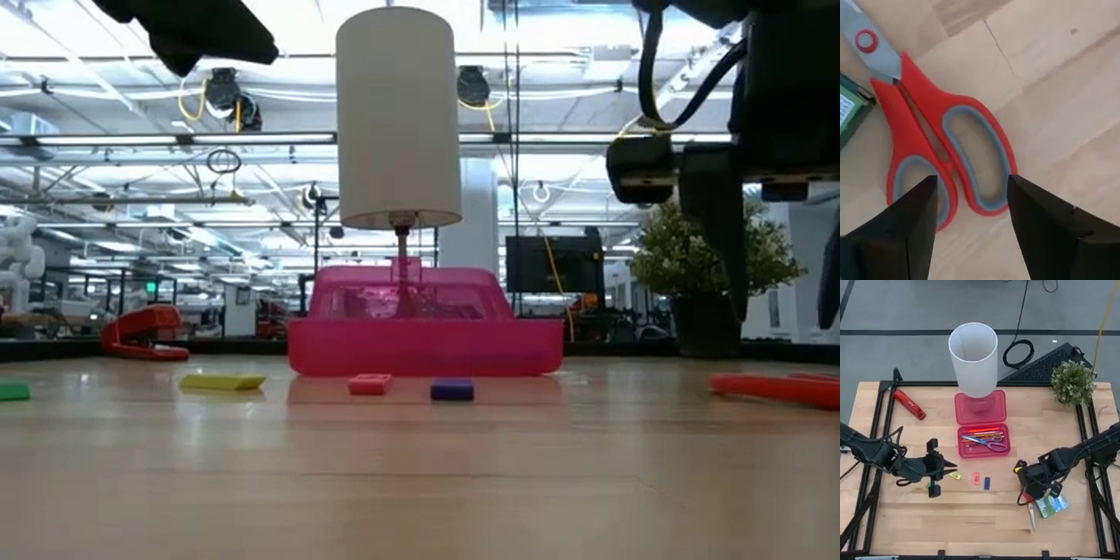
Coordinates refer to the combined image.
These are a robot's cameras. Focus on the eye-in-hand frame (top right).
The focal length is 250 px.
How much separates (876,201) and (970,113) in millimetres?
72

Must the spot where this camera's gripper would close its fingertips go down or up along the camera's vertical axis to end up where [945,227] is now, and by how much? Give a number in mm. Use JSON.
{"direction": "down", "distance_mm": 32}

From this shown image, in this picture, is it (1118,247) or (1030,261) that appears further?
(1030,261)

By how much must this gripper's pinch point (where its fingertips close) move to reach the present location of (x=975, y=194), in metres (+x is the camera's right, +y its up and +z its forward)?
(0.001, -0.012, 0.034)

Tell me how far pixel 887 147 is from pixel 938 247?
6.7 centimetres

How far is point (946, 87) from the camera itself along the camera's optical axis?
0.137 meters

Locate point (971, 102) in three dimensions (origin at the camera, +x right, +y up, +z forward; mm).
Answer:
(-5, 20, 135)

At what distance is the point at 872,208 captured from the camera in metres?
0.134

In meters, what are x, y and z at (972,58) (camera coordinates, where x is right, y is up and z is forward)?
(-0.005, 0.044, 0.138)

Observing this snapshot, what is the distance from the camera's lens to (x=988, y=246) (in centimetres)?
15.5

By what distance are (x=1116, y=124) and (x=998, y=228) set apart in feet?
0.316

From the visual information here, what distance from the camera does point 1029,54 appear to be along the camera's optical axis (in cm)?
14.6

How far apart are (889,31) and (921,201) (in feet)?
0.312

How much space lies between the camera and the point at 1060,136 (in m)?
0.157

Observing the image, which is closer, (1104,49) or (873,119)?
(873,119)

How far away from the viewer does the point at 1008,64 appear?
0.472ft

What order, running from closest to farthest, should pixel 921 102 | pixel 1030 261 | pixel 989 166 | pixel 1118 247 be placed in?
pixel 1118 247 → pixel 1030 261 → pixel 921 102 → pixel 989 166

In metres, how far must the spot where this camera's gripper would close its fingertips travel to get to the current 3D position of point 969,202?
0.038

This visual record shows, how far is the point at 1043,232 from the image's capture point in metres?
0.077

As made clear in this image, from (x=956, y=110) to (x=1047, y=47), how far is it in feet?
0.209

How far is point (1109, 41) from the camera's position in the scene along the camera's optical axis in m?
0.157

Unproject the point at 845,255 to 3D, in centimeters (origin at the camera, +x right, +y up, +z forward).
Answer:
(-1.9, -1.6, 3.3)

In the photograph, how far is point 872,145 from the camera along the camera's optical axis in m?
0.131

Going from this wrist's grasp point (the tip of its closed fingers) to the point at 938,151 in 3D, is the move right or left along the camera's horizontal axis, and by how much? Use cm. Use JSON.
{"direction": "left", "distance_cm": 2.0}

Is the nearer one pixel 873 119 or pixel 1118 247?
pixel 1118 247

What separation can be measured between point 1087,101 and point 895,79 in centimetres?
11.2

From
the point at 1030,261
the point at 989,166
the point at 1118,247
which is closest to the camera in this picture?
the point at 1118,247
